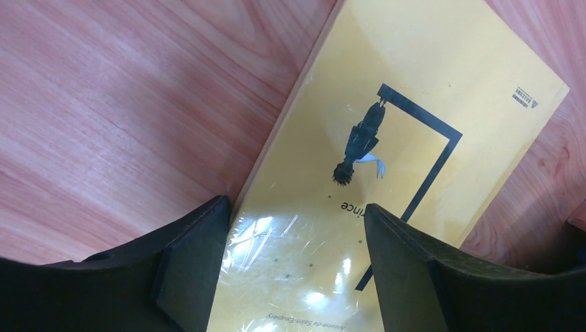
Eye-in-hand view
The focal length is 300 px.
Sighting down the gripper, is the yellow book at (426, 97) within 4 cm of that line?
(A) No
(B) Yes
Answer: A
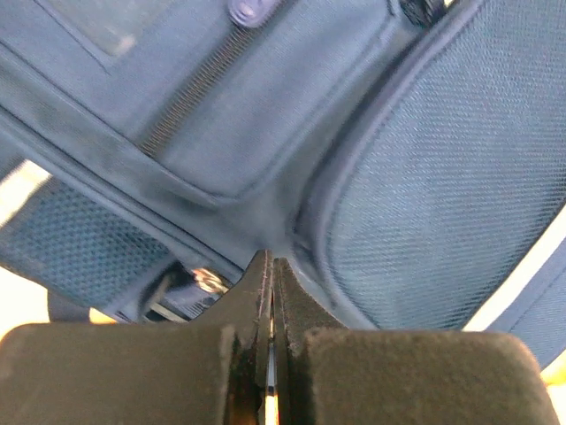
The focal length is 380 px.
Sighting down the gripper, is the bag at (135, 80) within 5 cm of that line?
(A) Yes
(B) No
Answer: B
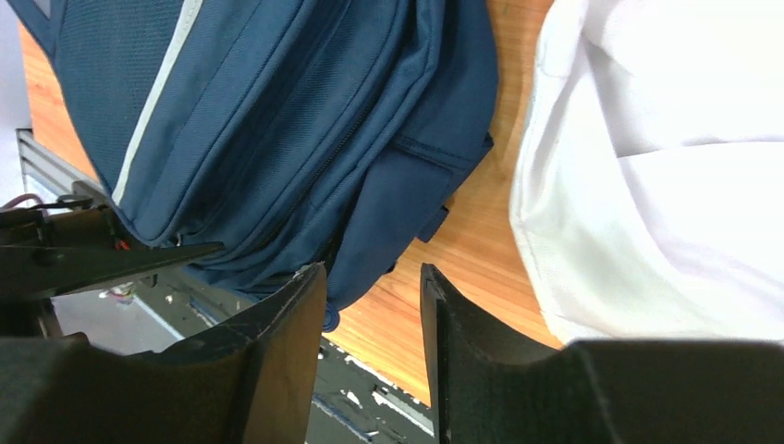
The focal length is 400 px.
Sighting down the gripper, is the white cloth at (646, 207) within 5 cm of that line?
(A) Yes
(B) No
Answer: B
